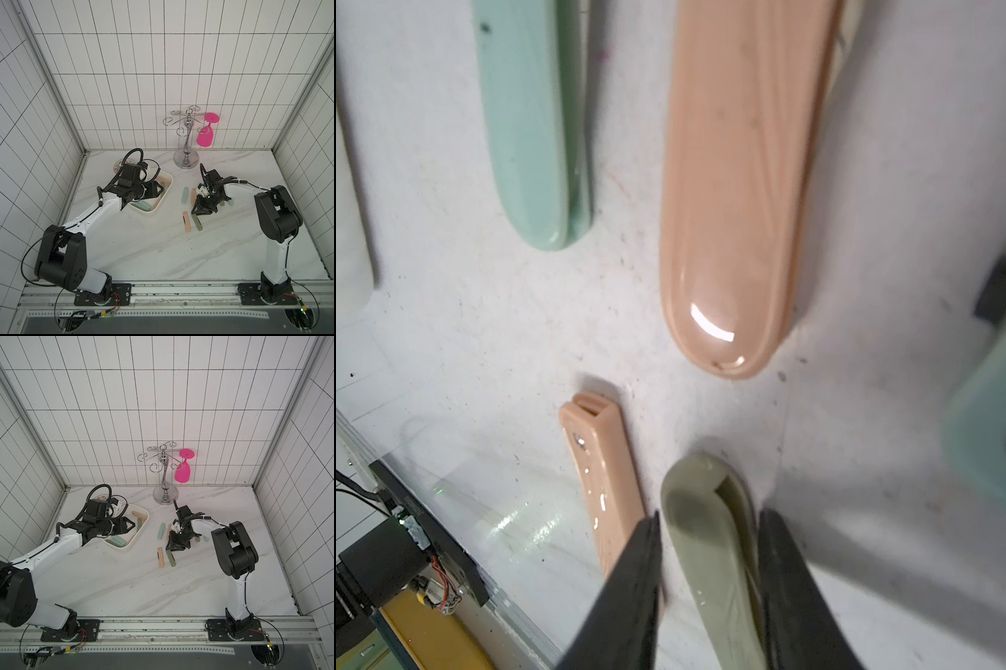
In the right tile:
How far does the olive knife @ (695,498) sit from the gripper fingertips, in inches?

0.5 in

